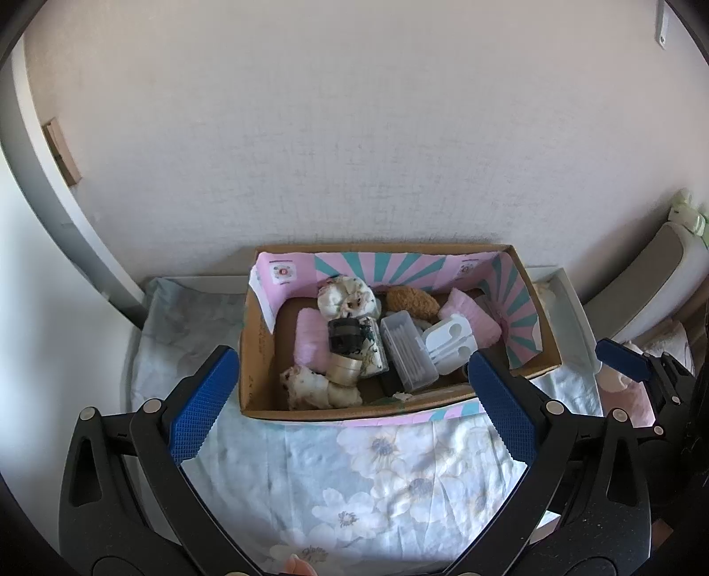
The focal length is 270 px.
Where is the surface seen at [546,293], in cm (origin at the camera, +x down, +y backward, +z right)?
(1.7, -39.4, 34.1)

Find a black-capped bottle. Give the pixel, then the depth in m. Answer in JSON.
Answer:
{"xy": [344, 350], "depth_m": 0.283}

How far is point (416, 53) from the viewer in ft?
0.495

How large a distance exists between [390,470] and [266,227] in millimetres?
298

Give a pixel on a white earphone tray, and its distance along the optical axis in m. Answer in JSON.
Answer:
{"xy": [452, 344], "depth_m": 0.297}

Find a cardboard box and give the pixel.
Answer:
[262, 355]

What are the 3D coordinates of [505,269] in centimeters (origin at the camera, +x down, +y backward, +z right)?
(-1.9, -32.3, 20.3)

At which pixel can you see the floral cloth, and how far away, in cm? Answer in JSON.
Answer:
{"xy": [390, 470], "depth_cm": 23.9}

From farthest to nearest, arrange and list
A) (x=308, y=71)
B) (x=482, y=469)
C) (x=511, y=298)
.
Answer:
(x=511, y=298) > (x=482, y=469) > (x=308, y=71)

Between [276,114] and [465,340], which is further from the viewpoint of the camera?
[465,340]

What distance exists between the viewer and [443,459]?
0.247 metres

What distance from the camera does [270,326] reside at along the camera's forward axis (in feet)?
1.023

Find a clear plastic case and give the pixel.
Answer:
(408, 350)

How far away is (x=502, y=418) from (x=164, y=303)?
41.3 cm

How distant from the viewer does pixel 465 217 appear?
27.9 cm

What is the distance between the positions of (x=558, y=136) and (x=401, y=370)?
0.302 meters

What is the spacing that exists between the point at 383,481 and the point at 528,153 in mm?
370

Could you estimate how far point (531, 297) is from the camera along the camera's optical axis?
28.7 cm

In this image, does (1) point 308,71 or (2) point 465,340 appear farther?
(2) point 465,340

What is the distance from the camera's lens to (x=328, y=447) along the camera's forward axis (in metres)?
0.253

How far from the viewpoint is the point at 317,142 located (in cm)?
21.7

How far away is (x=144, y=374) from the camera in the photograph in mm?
269
